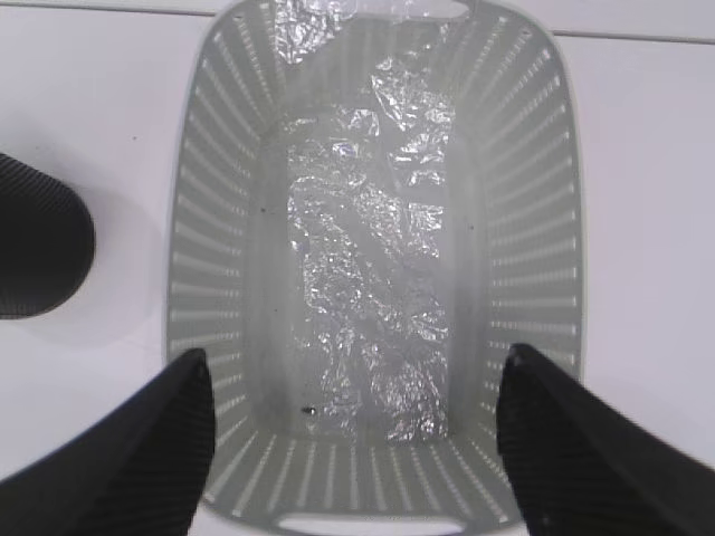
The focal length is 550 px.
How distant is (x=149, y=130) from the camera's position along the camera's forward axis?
0.30 m

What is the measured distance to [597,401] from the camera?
0.303 feet

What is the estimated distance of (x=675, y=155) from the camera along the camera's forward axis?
0.31 metres

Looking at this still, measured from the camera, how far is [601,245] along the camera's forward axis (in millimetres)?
302

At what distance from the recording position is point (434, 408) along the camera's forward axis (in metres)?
0.29

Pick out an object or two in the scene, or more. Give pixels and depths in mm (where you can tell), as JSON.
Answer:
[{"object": "crinkled clear plastic sheet", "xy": [369, 278]}, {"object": "basket", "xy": [211, 278], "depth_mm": 252}]

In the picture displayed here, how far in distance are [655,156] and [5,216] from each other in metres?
0.32

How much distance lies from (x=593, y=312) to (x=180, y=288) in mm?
213

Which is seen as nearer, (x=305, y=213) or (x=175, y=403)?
(x=175, y=403)

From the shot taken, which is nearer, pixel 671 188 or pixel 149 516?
pixel 149 516

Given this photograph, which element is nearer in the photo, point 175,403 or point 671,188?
point 175,403

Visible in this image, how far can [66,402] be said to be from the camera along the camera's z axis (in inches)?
11.26

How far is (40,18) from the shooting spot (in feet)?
1.01

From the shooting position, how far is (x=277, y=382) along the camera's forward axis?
0.936 ft

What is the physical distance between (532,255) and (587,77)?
11.8cm

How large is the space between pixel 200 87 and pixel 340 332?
13.9cm

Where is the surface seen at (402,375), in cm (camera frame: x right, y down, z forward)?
(2.3, 6.8, 28.9)

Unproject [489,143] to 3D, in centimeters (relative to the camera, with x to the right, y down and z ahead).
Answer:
(6.7, -5.4, 28.4)
